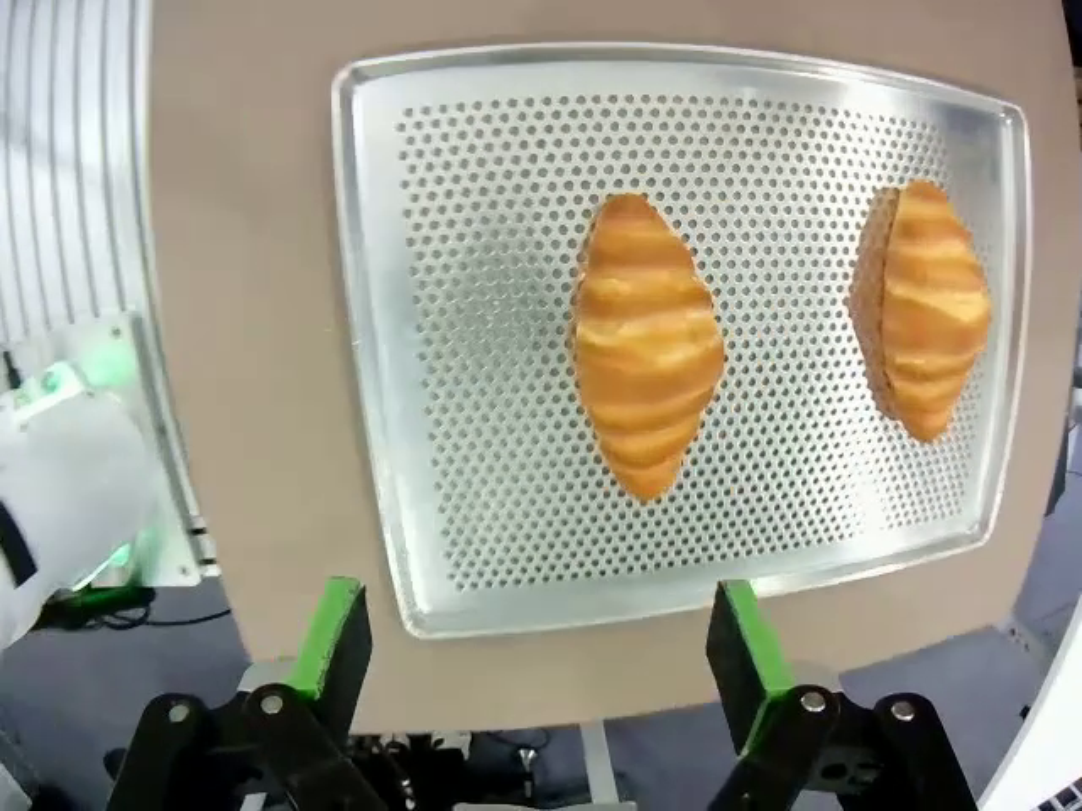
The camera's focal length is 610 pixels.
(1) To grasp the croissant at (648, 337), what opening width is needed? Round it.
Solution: 7cm
